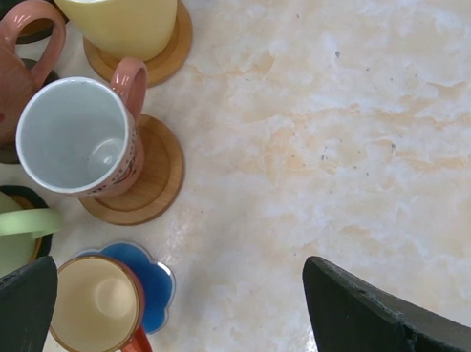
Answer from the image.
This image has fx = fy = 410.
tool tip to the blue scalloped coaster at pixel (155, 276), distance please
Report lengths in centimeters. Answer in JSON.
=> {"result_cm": 17.3}
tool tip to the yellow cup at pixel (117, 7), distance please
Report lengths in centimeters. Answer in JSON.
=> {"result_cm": 16.6}
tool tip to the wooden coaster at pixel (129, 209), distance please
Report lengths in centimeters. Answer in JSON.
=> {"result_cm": 17.6}
